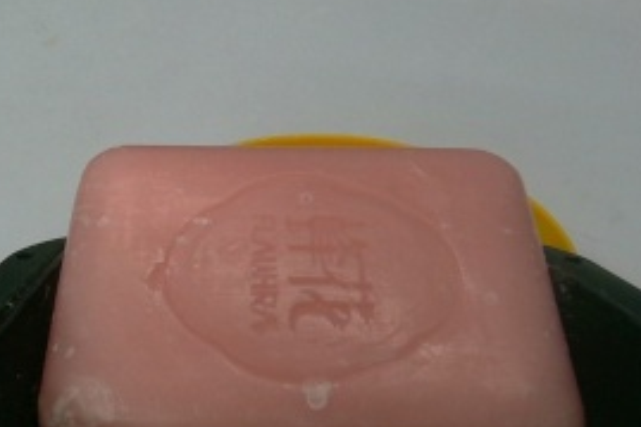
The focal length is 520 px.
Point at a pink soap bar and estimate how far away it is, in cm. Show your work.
Pixel: (313, 318)
Opposite edges: (58, 308), (554, 308)
Size in pixels = 554 - 58 = 496 px
Real size ≈ 7.2 cm
Distance from the camera = focal length * real size / size in pixels = 520 * 7.2 / 496 = 7.5 cm
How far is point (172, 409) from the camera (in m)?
0.067
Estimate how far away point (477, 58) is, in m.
0.245
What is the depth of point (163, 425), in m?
0.067
